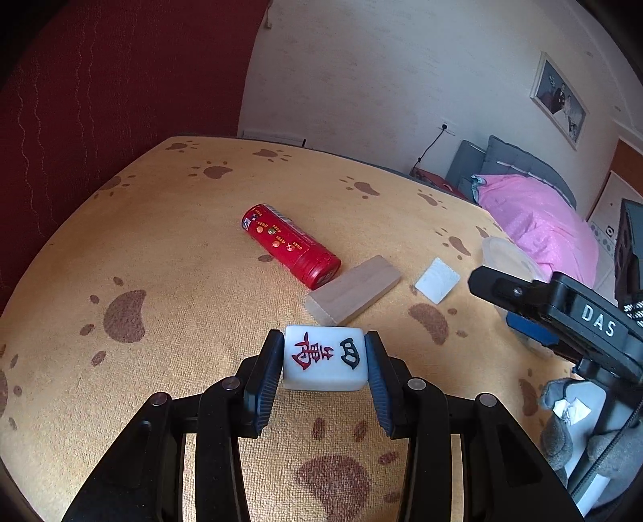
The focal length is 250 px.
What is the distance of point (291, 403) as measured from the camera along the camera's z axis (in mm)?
126

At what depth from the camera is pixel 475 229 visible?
15.80 inches

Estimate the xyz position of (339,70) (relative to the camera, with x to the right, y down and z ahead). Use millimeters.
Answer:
(108, -1222, 1129)

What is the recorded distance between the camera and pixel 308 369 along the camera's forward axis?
0.332 feet

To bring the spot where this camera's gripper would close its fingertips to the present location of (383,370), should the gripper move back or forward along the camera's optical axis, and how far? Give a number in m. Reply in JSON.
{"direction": "back", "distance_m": 0.046}

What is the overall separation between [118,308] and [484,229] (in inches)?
22.42

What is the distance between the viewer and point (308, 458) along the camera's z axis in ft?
0.343

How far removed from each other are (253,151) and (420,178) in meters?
1.379

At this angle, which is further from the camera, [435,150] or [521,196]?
[435,150]

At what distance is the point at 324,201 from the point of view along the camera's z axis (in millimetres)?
296

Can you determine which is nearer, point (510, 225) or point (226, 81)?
point (226, 81)

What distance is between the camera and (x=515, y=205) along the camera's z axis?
3.543 feet

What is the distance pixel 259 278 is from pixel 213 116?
34.54 inches

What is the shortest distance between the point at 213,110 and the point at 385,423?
988mm

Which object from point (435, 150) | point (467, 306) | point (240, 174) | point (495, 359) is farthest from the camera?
point (435, 150)

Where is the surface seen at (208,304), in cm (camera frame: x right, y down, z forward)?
(-7.7, 2.2, 15.6)

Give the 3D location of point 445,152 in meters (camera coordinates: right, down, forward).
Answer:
(0.915, -0.886, 1.510)

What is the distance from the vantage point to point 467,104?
4.070 feet

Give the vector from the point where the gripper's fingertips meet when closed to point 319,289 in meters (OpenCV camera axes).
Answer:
(-0.001, -0.023, 0.043)

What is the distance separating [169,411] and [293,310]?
0.389ft

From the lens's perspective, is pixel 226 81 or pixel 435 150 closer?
pixel 226 81

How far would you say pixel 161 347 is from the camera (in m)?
0.124

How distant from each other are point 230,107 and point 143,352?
1.227 meters

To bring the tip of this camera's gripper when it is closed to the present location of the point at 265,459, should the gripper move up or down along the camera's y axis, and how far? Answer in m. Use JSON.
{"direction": "down", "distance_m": 0.062}

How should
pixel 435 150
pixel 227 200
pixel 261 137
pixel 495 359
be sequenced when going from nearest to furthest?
pixel 495 359 → pixel 227 200 → pixel 261 137 → pixel 435 150

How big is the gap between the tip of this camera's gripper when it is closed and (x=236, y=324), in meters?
0.060

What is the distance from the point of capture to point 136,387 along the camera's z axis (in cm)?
10.1
